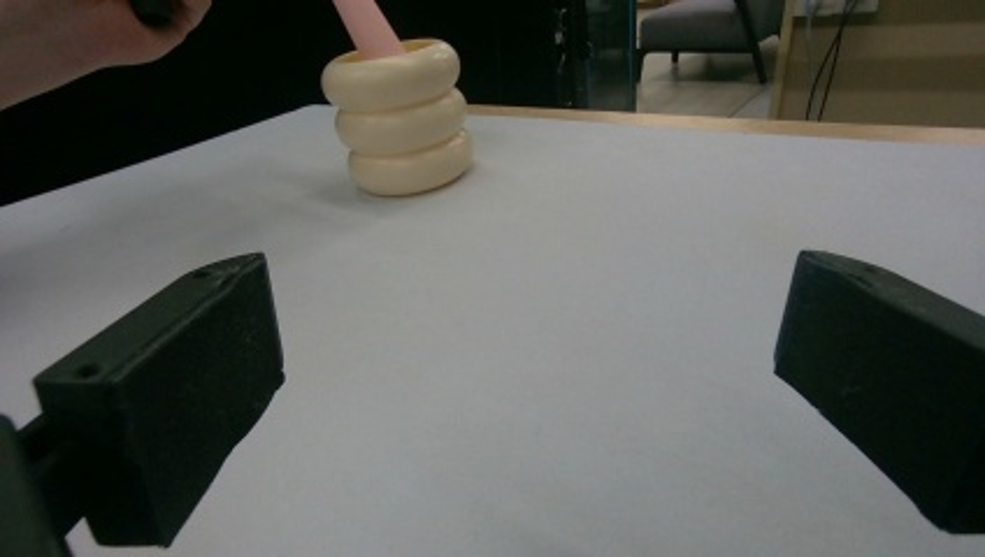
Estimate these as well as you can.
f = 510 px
Please check if the cream ribbed cup's width goes beyond 0.19 metres. Return a boolean.
False
Depth reading at the cream ribbed cup? Answer in m. Leave out the unit.
0.351
